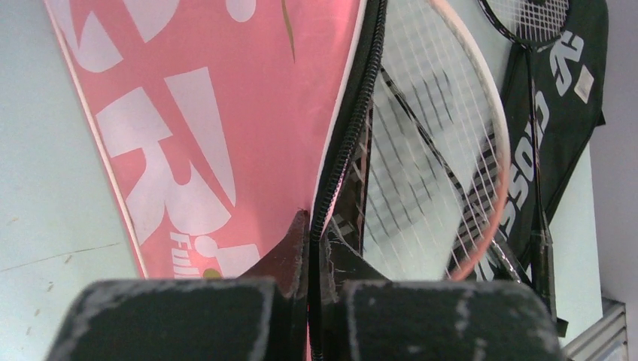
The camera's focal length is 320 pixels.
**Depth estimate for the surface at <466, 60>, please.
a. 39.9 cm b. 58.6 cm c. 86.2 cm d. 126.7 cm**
a

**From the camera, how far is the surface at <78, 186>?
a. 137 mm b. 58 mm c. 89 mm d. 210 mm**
d

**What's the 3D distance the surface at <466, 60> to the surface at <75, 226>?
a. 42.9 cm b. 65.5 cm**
a

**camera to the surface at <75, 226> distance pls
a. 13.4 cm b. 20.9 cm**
b

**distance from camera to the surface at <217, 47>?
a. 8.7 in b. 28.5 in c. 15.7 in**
a

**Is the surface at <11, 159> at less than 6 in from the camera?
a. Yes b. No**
b

